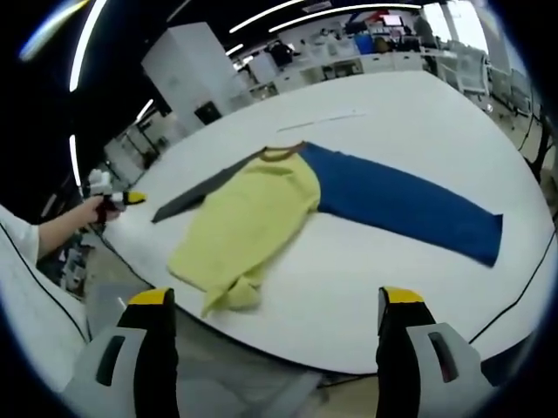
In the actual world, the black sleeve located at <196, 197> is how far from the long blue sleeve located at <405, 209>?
about 50.1 cm

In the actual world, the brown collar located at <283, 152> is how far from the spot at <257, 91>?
about 369.4 cm

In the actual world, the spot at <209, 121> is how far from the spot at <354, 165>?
about 245.2 cm

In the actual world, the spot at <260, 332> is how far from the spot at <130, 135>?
about 656.8 cm

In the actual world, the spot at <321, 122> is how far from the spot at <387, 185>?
about 33.3 cm

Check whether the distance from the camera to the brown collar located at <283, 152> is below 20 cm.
no

